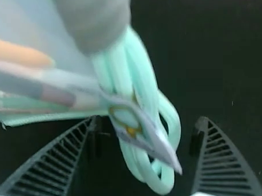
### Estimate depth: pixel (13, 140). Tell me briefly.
Looking through the camera, pixel (13, 140) is about 8.8 in away.

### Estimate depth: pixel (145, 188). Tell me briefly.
Looking through the camera, pixel (145, 188) is about 7.4 in away.

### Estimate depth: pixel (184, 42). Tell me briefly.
Looking through the camera, pixel (184, 42) is about 10.2 in away.

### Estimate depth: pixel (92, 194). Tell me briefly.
Looking through the camera, pixel (92, 194) is about 7.5 in away.

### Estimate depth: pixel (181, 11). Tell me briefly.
Looking through the camera, pixel (181, 11) is about 11.1 in away.

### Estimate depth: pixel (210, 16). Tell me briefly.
Looking through the camera, pixel (210, 16) is about 10.7 in away.

